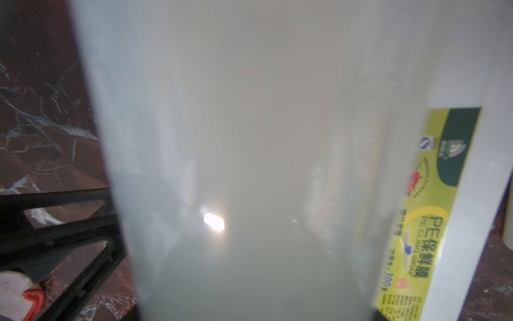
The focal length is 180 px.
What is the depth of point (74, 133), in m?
0.161
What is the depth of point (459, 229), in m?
0.103
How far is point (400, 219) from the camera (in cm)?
10.7
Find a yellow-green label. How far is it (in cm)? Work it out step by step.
Position in the image: (444, 142)
Opposite edges: (402, 205), (448, 218)
Apparent size = √((448 − 402)² + (218 − 205)²) = 48 px
Physical size ≈ 2.6 cm
Depth = focal length × physical size ÷ apparent size = 180 × 2.6 ÷ 48 = 9.8 cm
